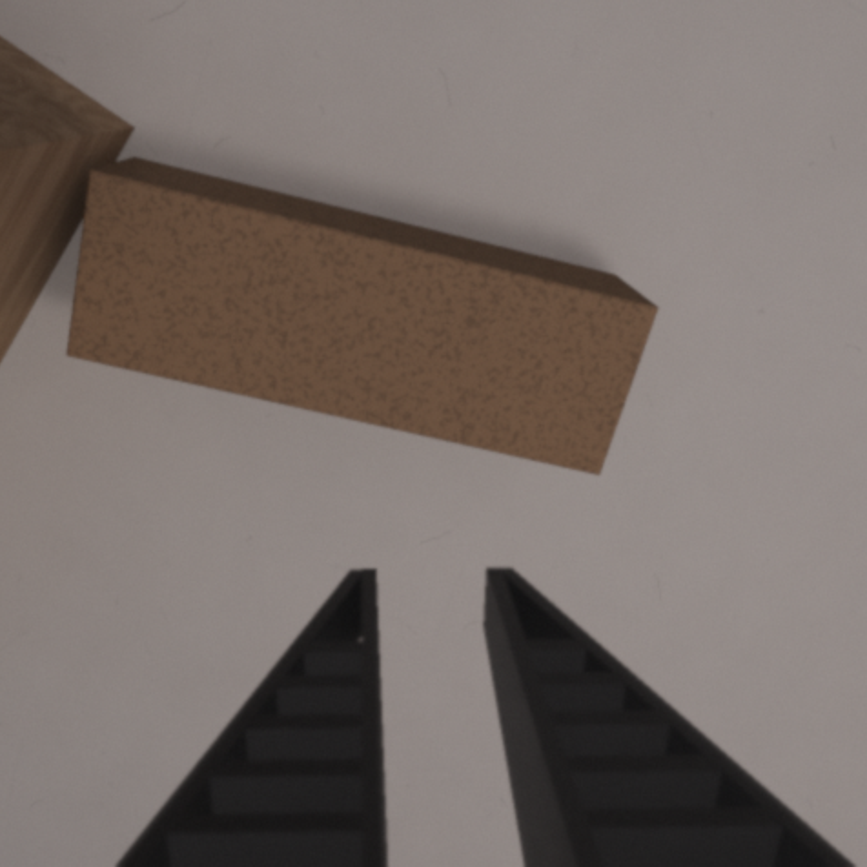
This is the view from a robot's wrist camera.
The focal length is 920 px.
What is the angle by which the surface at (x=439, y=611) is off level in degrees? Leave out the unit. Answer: 0
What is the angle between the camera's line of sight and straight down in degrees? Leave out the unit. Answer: 21
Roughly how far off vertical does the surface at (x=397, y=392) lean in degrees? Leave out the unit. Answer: 90
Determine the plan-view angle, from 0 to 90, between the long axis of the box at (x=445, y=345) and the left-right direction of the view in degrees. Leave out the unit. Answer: 15
